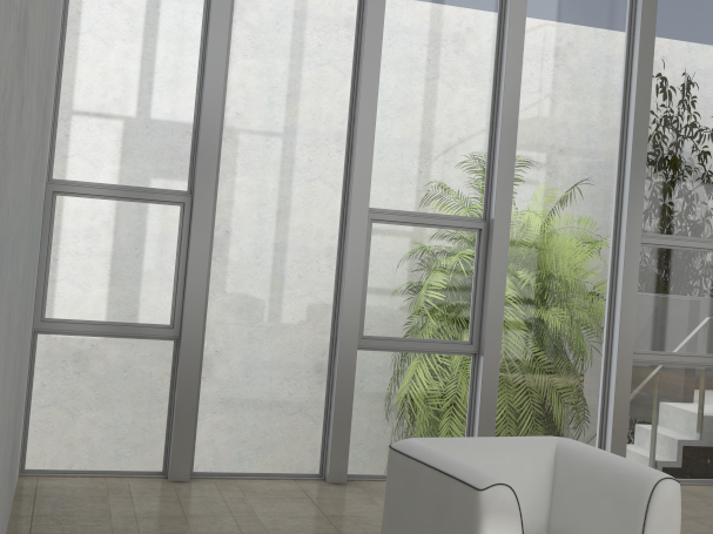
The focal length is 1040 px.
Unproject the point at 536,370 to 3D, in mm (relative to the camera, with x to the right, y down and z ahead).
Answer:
(1138, 652, 6613)

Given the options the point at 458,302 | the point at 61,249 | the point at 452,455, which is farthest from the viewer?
the point at 458,302

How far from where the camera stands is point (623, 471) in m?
3.68

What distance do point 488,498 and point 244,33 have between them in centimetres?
364

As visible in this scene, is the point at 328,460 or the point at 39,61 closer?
the point at 39,61

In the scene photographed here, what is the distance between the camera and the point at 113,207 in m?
5.89

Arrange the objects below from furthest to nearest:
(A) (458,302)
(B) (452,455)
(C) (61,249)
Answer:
(A) (458,302) → (C) (61,249) → (B) (452,455)

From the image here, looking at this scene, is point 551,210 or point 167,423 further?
point 551,210

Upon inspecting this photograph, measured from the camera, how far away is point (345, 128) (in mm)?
6225

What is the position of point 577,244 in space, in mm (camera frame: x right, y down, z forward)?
(1418, -144, 6654)

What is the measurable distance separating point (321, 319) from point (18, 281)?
9.18ft

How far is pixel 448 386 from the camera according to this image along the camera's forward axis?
21.2 feet

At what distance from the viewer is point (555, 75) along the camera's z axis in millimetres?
6565

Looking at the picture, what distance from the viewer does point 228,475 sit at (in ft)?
20.1

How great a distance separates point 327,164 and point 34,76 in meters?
2.94

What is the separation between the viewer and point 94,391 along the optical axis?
5916 mm

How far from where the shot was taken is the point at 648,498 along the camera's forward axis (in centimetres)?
354

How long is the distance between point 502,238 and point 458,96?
0.92 metres

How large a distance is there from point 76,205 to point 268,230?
3.57 feet

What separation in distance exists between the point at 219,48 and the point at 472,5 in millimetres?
1638

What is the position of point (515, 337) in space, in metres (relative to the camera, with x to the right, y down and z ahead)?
(1.00, 0.44, 6.57)

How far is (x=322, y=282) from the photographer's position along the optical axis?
20.4 ft

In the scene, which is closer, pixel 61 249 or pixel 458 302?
pixel 61 249
